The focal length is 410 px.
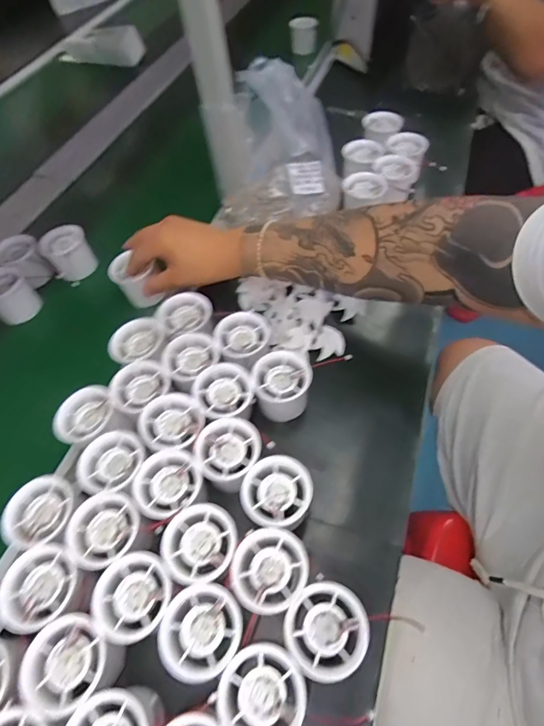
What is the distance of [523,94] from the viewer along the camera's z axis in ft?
2.972

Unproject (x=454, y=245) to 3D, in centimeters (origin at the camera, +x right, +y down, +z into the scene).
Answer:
(14.7, -9.4, 32.8)

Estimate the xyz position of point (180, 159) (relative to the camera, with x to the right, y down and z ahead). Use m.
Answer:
(-0.399, -0.885, 1.777)

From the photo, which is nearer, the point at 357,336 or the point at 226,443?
the point at 226,443

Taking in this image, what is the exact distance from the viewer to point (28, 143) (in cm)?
104.6

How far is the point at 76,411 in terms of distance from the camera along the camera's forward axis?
397 millimetres

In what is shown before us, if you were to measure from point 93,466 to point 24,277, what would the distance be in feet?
1.050

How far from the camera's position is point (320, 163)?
0.542m

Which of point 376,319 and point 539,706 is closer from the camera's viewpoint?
point 539,706

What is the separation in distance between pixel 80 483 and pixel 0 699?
14.7cm

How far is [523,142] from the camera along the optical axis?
98.6 cm

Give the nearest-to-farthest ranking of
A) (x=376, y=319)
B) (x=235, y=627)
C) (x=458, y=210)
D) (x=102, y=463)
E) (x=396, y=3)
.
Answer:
(x=235, y=627), (x=458, y=210), (x=102, y=463), (x=376, y=319), (x=396, y=3)

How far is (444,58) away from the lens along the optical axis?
2.411 feet

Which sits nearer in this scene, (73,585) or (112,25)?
(73,585)

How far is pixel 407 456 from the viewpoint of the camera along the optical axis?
409 mm

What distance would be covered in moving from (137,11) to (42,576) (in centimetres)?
109.3

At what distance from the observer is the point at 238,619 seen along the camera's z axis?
0.297 metres

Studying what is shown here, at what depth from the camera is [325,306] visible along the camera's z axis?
0.480 m

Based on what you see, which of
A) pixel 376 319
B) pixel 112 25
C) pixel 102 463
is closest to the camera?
pixel 102 463

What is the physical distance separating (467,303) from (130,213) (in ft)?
6.102

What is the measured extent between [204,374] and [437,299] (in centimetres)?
23.1

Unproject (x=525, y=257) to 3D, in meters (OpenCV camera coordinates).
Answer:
(0.174, -0.073, 0.280)

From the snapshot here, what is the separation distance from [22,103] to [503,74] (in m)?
1.118
